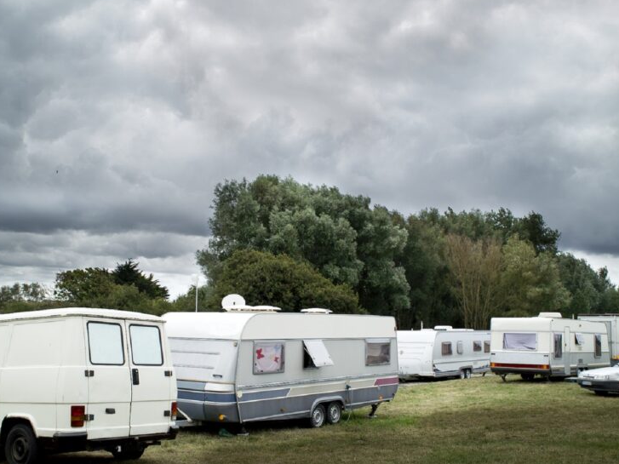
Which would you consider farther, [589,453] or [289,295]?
[289,295]

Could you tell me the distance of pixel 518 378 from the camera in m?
36.2

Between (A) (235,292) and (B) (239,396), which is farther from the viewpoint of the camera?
(A) (235,292)

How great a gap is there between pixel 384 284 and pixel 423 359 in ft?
66.3

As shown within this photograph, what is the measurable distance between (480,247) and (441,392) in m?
39.7

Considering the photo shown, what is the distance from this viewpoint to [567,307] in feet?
238

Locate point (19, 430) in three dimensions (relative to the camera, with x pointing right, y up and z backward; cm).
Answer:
(-436, -298, -1135)

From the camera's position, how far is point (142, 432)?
11775mm

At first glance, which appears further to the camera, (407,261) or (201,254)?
(407,261)

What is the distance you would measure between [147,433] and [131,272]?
63660 mm

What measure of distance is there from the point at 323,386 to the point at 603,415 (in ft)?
25.6

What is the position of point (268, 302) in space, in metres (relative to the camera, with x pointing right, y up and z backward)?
(-2.30, -3.99, -42.99)

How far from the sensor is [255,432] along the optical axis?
17.1m

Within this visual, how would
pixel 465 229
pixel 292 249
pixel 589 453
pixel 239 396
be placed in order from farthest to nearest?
pixel 465 229 > pixel 292 249 > pixel 239 396 > pixel 589 453

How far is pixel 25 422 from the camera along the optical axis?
1131 cm

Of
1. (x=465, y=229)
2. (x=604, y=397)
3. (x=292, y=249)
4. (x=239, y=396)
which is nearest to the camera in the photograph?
(x=239, y=396)

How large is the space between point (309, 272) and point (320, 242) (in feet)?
24.7

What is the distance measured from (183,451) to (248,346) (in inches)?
118

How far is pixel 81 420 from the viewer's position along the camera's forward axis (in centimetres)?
1091

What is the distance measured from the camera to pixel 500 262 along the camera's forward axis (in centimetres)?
6620

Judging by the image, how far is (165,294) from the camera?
76.0 m

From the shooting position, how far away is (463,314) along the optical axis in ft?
219

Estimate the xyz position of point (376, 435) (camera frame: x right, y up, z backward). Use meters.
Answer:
(1.44, -4.37, -16.33)
